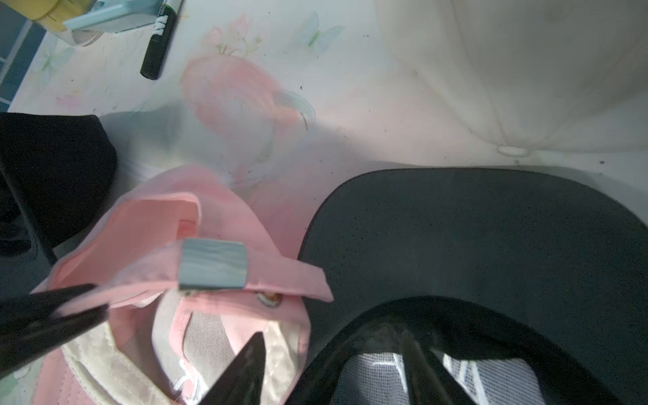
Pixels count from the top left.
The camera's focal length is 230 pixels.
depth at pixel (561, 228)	114 mm
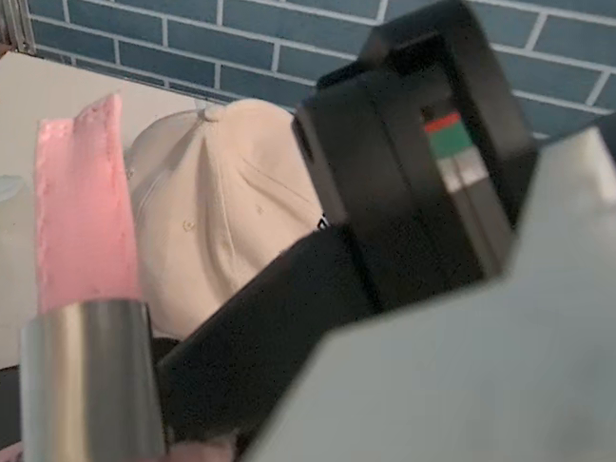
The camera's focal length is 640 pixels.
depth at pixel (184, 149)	449 mm
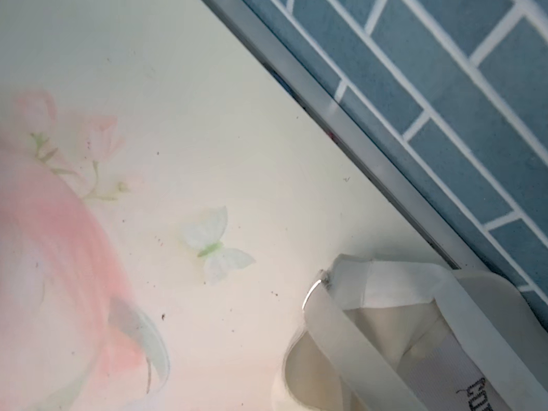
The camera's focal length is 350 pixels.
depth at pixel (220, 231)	241 mm
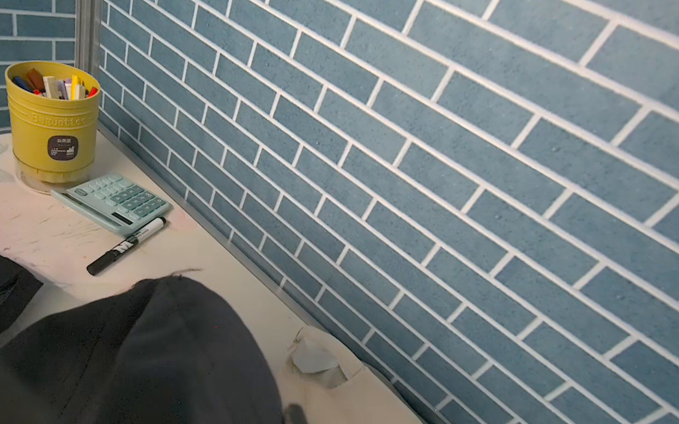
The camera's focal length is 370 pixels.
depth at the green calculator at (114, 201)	537 mm
